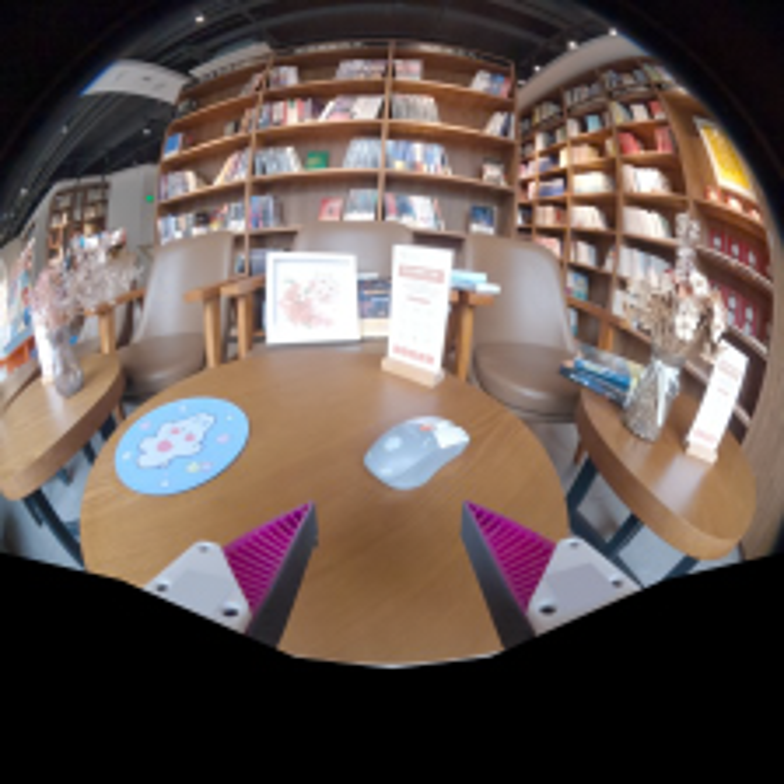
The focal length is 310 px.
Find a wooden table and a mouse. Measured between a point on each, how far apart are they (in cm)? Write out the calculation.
Wooden table: pixel (299, 491), depth ≈ 27.8 cm
Mouse: pixel (414, 449), depth ≈ 30.3 cm
Difference in the image plane ≈ 12.0 cm
Depth difference = 30.3 − 27.8 = 2.5 cm
Straight-line distance = √(difference in the image plane² + depth difference²) = √(12.0² + 2.5²) = 12.3 cm
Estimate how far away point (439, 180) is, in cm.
160.3
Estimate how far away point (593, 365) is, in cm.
54.0
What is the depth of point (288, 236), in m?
1.890
